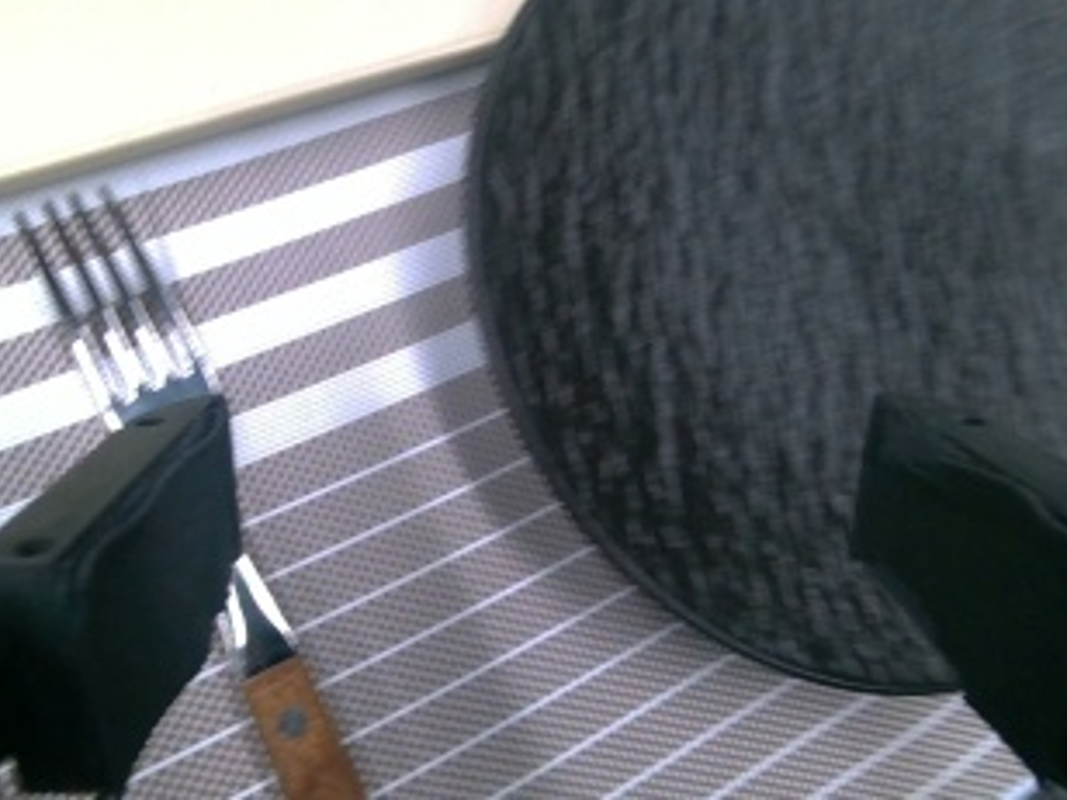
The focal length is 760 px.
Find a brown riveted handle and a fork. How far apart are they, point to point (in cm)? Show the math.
Brown riveted handle: at (296, 725), depth ≈ 15.5 cm
Fork: at (140, 351), depth ≈ 16.7 cm
Offset across the image ≈ 8.6 cm
Depth offset = 16.7 - 15.5 = 1.2 cm
Distance = √(offset across the image² + depth offset²) = √(8.6² + 1.2²) = 8.7 cm
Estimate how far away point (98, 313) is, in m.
0.166
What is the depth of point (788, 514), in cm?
17.8
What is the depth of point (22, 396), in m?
0.160
